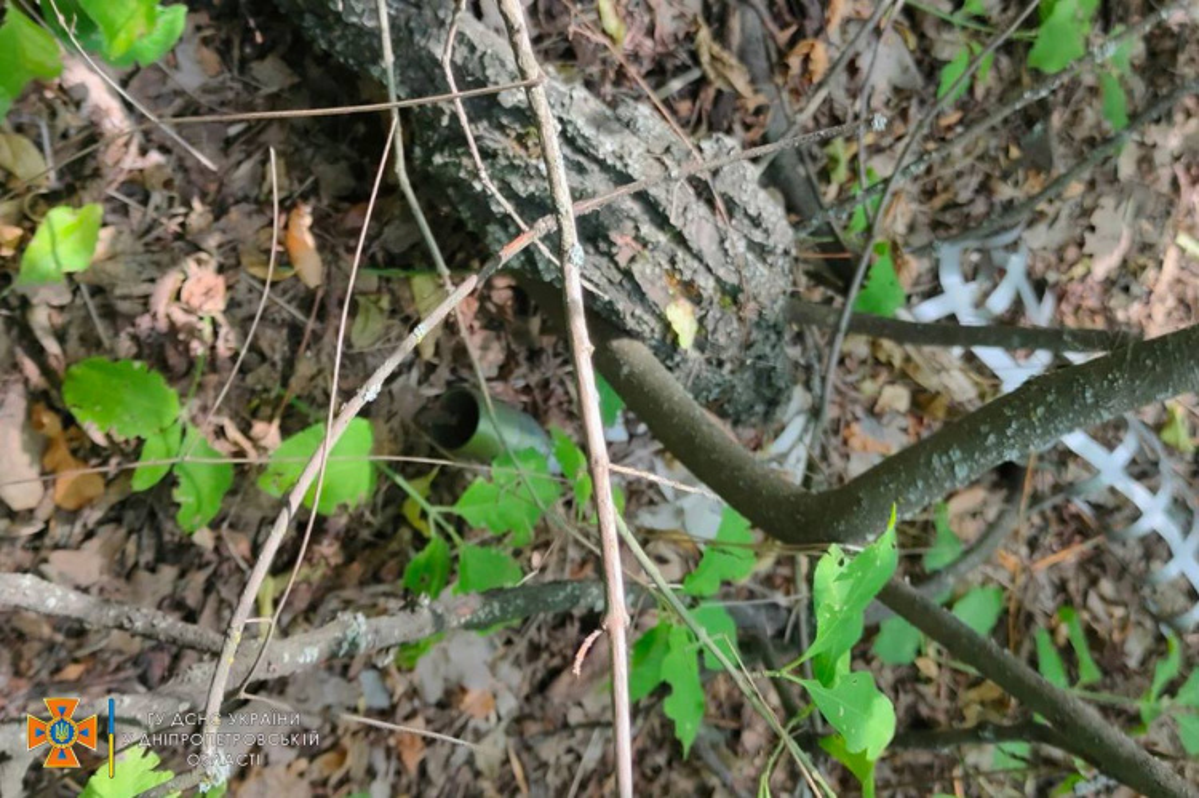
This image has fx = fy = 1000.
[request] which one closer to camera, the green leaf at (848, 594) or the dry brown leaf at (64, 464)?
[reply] green leaf
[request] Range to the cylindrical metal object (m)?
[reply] 0.721
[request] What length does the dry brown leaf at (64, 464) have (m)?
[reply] 0.072
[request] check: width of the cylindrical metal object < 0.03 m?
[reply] no
